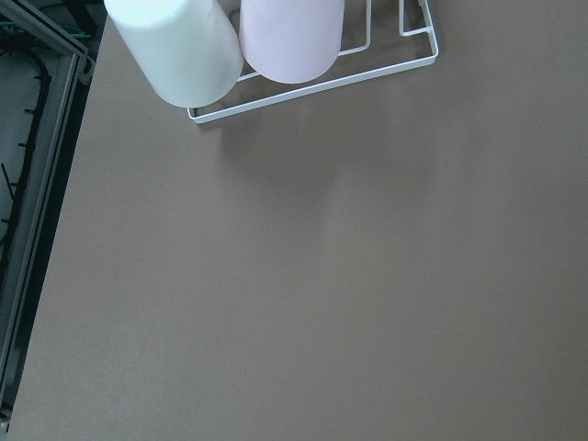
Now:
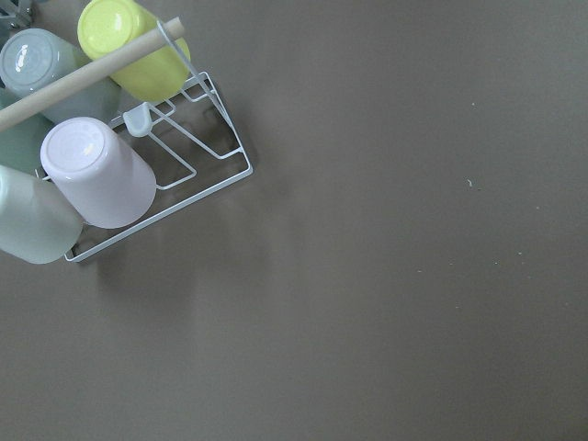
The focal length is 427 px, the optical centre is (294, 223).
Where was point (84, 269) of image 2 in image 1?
[204, 134]
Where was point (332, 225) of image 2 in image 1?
[519, 148]
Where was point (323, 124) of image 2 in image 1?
[537, 22]
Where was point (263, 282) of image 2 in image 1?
[419, 197]
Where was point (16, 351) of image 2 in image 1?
[110, 210]
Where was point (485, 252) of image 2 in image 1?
out of view
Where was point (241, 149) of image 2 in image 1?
[430, 29]
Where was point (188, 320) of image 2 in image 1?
[320, 220]
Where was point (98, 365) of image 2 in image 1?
[205, 246]
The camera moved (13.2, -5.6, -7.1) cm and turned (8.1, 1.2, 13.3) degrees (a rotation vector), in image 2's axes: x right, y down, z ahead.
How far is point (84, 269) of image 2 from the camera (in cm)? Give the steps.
Match in image 1: (204, 134)
Lens distortion: small
Corrected for the turn = (204, 134) rotated by (-8.1, -1.2, -13.3) degrees = (185, 218)
Shift in x = 185 - 84 = 101 px
Pixels from centre = 185 - 294 = -109 px
Depth = (focal length * move right - pixels from centre * move ahead) / shift = (427 * 13.2 - (-109) * (-7.1)) / 101 = (5636.4 - 773.9) / 101 = 4862.5 / 101 = 48.1 cm
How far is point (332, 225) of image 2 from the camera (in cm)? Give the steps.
Match in image 1: (519, 148)
Lens distortion: small
Corrected for the turn = (519, 148) rotated by (-8.1, -1.2, -13.3) degrees = (487, 162)
Shift in x = 487 - 332 = 155 px
Pixels from centre = 487 - 294 = 193 px
Depth = (focal length * move right - pixels from centre * move ahead) / shift = (427 * 13.2 - 193 * (-7.1)) / 155 = (5636.4 - (-1370.3)) / 155 = 7006.7 / 155 = 45.2 cm
